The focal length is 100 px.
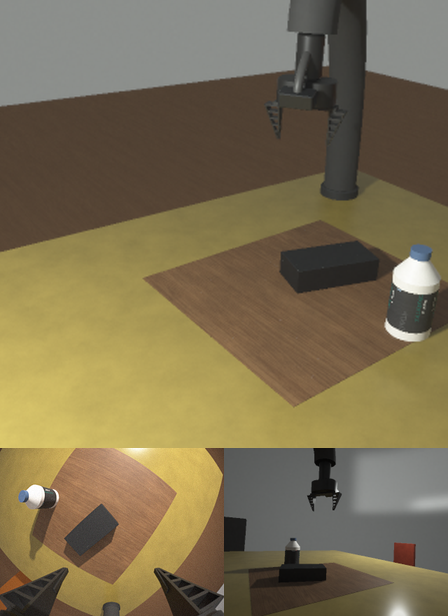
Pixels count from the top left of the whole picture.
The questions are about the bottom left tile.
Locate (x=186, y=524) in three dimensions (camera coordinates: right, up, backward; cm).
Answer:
(29.8, 3.1, -32.4)

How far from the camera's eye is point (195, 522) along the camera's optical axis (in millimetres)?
322

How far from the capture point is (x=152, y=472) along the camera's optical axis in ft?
0.921

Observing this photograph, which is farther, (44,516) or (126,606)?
(126,606)

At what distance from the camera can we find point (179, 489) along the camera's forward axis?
29.3cm

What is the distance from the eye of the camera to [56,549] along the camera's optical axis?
34.1 cm

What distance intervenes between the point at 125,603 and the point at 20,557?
1.951ft

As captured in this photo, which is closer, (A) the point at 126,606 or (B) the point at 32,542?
(B) the point at 32,542

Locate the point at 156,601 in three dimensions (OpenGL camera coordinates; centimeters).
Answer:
(81.7, -128.3, -141.1)

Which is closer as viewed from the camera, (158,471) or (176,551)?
(158,471)

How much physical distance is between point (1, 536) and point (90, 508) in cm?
58.6

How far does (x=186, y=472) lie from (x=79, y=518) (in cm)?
45.1

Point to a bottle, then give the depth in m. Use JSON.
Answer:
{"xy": [39, 497], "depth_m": 0.199}

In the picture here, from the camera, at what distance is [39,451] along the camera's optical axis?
24.4cm

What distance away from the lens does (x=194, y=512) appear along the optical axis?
31.2cm

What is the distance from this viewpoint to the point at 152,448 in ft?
0.842

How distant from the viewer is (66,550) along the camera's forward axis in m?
0.342

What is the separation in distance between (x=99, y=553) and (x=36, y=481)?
1.235ft

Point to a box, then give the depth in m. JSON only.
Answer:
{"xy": [91, 529], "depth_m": 0.280}
